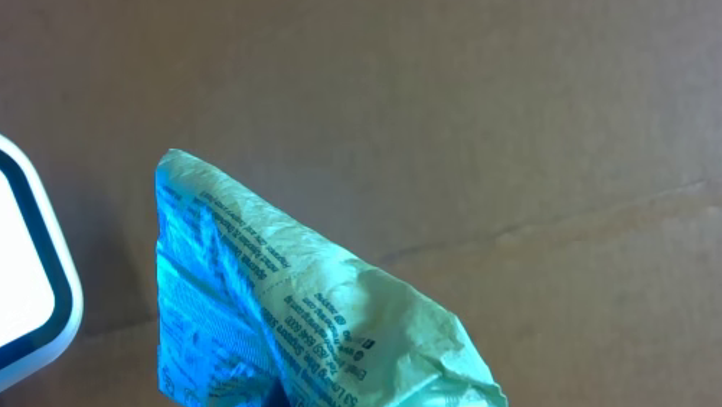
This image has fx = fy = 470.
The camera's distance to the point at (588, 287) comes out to 21.5 centimetres.
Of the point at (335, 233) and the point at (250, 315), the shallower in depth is the point at (250, 315).
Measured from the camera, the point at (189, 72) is 22.6 centimetres away.
